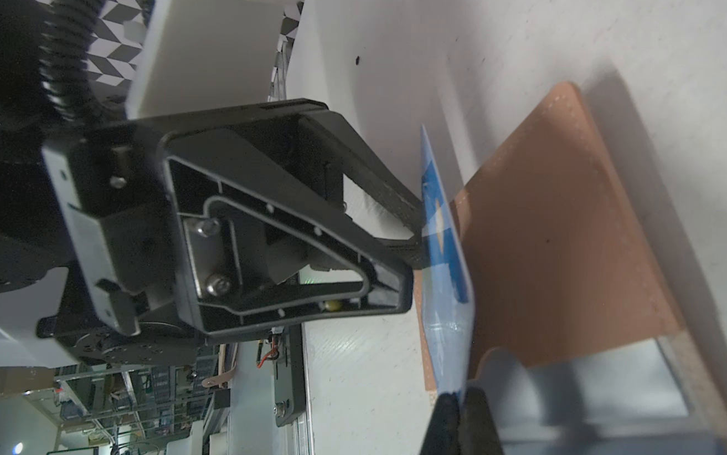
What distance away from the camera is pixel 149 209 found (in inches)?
5.73

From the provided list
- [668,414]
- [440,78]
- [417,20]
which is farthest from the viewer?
[417,20]

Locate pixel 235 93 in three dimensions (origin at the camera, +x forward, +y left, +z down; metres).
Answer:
(0.154, 0.048, -0.049)

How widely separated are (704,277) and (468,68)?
96 millimetres

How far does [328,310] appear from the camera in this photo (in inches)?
5.42

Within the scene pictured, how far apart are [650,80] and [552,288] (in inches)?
2.13

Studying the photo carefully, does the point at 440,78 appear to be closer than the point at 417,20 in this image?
Yes

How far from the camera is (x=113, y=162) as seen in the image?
139mm

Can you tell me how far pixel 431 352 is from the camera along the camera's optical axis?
0.118m

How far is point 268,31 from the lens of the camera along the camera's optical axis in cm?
14.6

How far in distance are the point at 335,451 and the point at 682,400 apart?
213 millimetres

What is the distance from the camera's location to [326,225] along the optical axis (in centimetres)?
12.4

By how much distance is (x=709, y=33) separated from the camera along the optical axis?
0.060 metres

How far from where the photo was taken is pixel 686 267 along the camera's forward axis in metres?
0.064

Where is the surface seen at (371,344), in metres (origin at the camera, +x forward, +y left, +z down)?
(0.203, -0.007, 0.058)

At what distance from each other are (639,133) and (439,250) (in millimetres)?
63

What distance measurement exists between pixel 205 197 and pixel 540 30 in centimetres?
11.9

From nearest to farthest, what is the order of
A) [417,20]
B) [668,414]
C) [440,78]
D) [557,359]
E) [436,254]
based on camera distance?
[668,414] < [557,359] < [436,254] < [440,78] < [417,20]

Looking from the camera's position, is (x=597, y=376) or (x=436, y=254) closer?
(x=597, y=376)

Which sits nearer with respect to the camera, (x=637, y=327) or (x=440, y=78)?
(x=637, y=327)

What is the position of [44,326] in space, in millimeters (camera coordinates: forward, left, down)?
(296, 207, 60)

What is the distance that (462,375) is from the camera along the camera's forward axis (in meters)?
0.098

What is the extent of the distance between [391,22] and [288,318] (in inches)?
5.75
